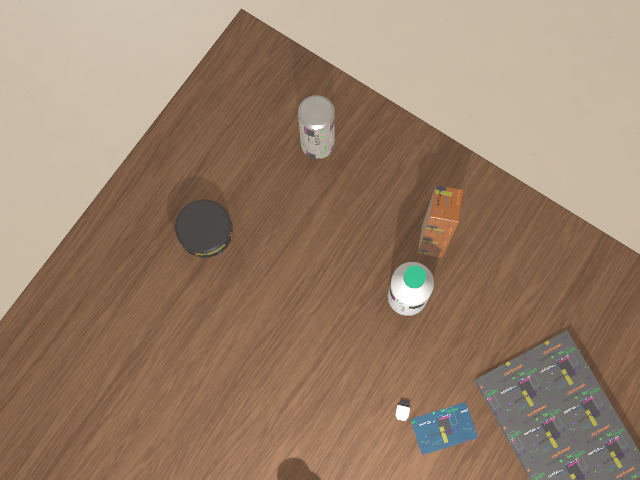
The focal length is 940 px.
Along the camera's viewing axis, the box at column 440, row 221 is 1.26m out.
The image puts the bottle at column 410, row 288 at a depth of 1.30m.
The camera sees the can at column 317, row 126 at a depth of 1.35m.
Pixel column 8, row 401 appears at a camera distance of 1.39m.
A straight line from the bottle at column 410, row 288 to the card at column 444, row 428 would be 0.22m long.
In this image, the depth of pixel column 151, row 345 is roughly 1.41m.
